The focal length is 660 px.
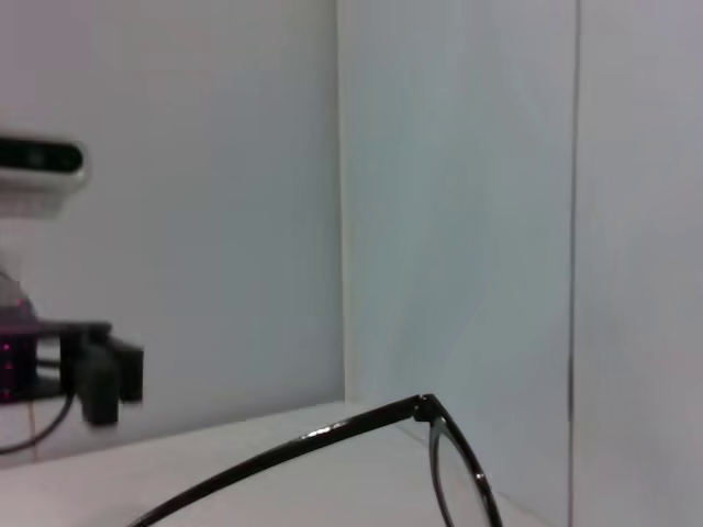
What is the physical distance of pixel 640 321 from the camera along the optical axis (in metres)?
0.463

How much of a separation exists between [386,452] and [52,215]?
1.374 ft

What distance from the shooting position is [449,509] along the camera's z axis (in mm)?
589

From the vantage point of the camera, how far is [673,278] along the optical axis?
0.437 metres

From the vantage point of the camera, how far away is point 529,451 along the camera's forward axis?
1.882 ft

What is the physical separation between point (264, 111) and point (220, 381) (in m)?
0.319

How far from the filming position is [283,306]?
2.665 feet

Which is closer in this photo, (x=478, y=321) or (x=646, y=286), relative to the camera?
(x=646, y=286)

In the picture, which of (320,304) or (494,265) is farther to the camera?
(320,304)

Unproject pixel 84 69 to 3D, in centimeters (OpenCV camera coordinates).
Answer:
(-27.1, -19.3, 66.2)

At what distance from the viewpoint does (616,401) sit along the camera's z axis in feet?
1.598

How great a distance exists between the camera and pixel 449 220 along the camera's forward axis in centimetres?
64.8

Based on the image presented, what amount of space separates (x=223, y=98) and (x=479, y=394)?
16.47 inches

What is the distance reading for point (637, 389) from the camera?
18.51 inches

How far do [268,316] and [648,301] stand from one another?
46.5 centimetres

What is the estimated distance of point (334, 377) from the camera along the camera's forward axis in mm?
861

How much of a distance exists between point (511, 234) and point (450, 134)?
0.123 m

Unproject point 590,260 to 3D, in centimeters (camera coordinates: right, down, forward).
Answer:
(17.2, -0.3, 49.8)

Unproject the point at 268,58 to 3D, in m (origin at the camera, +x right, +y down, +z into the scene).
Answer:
(-0.102, -0.234, 0.756)

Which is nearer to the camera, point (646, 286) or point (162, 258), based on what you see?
point (646, 286)

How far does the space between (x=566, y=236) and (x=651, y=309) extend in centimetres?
9.2
